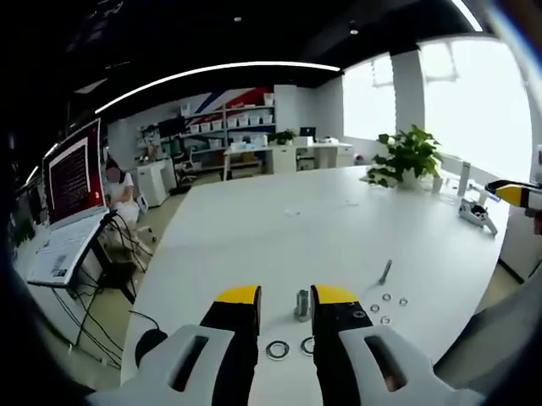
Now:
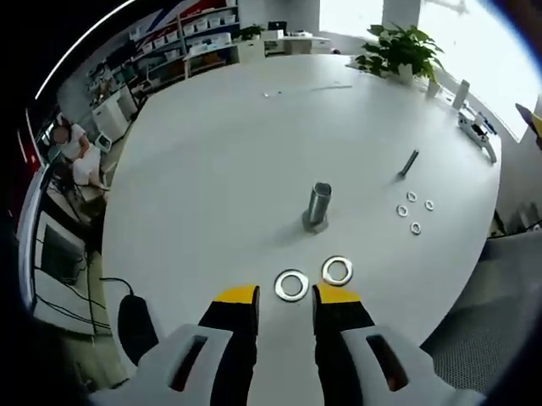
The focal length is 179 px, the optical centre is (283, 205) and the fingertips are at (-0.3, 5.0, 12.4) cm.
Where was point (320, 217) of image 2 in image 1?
[303, 311]
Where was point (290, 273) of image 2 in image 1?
[278, 343]
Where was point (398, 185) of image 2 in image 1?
[376, 289]
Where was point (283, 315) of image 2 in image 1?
[272, 370]
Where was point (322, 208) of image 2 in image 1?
[303, 304]
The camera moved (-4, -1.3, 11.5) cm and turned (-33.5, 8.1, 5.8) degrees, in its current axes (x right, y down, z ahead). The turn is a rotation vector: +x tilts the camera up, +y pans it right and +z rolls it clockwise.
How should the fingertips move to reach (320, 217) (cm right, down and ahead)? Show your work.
In image 1: (303, 311)
Lens distortion: too large to triangulate
Depth by eye ≈ 19.3 cm
Right of the camera = (x - centre x) · depth / focal length = (320 - 283) · 19.3 / 179 = 4.0 cm
Down from the camera = (y - centre y) · depth / focal length = (217 - 205) · 19.3 / 179 = 1.3 cm
Offset = (right, down, depth) - fingertips = (4.0, 1.3, 19.3) - (-0.3, 5.0, 12.4) = (4.3, -3.7, 6.9) cm
Would the fingertips close on that exact spot? no
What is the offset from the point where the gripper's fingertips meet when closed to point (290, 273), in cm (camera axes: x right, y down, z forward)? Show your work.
In image 1: (278, 343)
Lens distortion: too large to triangulate
Depth by eye ≈ 18.8 cm
Right of the camera ≈ 0.7 cm
Down from the camera ≈ 7.5 cm
Offset = (right, down, depth) - fingertips = (0.7, 7.5, 18.8) - (-0.3, 5.0, 12.4) = (1.0, 2.5, 6.4) cm
Would the fingertips close on that exact spot? no
